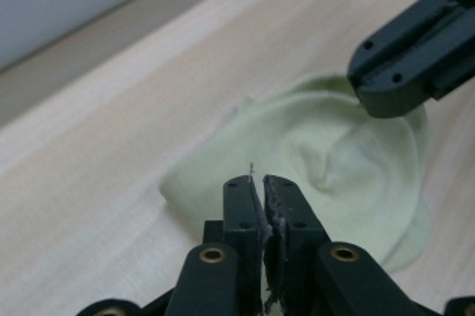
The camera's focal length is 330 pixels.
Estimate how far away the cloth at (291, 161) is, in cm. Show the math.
Physical size: about 10.1 cm
Edge pixels: (200, 147), (422, 181)
Apparent size = sqrt((422 - 200)^2 + (181 - 147)^2) = 225 px
Distance from the camera = focal length * physical size / apparent size = 330 * 10.1 / 225 = 14.8 cm
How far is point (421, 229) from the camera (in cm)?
13.8
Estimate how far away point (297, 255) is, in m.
0.064
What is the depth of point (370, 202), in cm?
13.9
